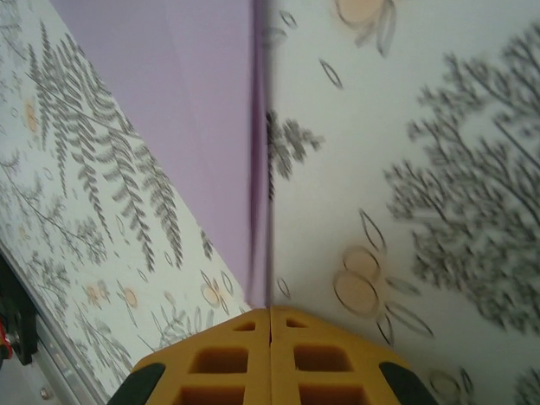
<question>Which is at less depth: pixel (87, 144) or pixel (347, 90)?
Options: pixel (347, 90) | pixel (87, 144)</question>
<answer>pixel (347, 90)</answer>
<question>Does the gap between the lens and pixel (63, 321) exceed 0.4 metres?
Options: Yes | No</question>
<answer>No</answer>
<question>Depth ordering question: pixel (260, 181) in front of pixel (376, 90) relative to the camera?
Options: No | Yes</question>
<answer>No</answer>
